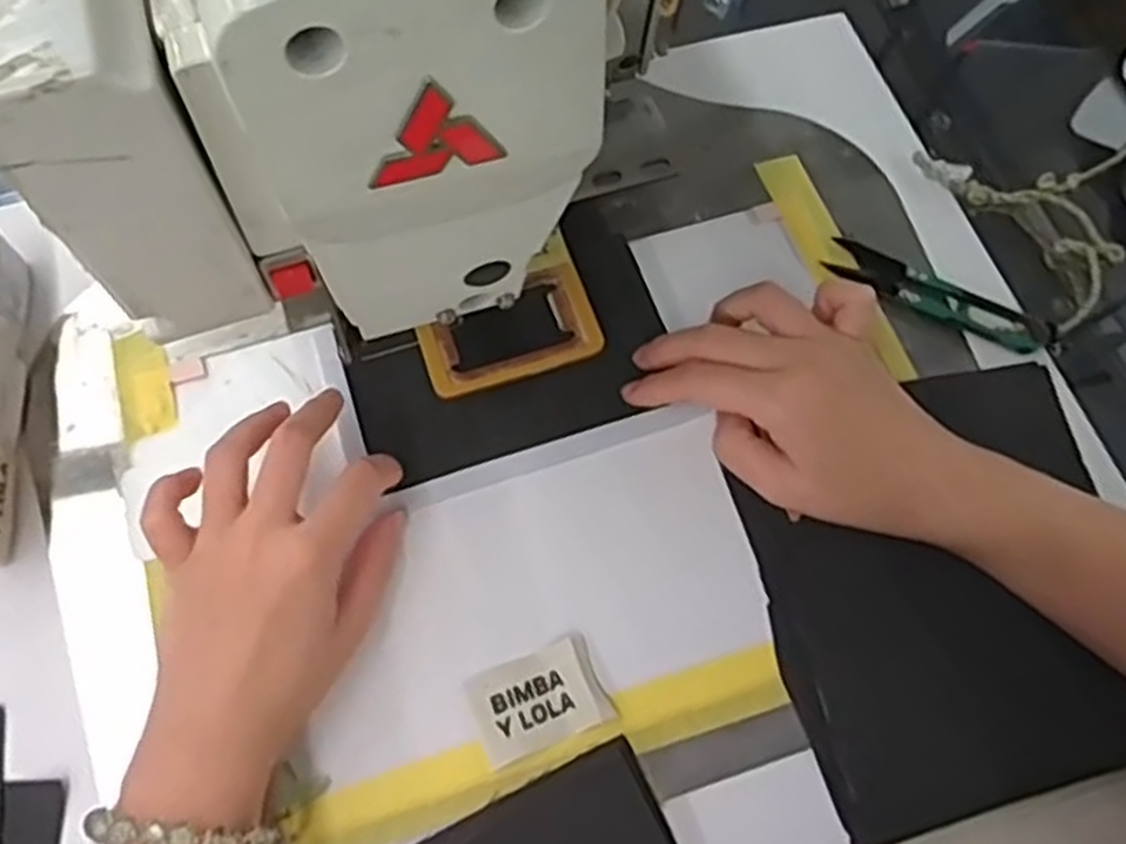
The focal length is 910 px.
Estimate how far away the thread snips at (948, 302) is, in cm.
44.7
